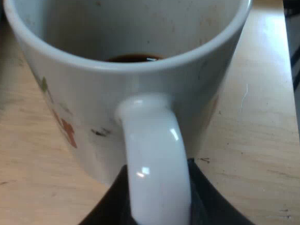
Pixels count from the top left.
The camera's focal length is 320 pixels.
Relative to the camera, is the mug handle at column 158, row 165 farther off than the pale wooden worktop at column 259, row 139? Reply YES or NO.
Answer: NO
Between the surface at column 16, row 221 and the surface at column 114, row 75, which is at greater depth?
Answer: The surface at column 16, row 221
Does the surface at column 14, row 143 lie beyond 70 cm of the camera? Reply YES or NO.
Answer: NO
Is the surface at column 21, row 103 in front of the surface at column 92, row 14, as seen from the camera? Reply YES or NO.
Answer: NO
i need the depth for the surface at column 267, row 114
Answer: 31.2 cm
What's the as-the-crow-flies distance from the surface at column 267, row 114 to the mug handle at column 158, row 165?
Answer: 25.8 cm
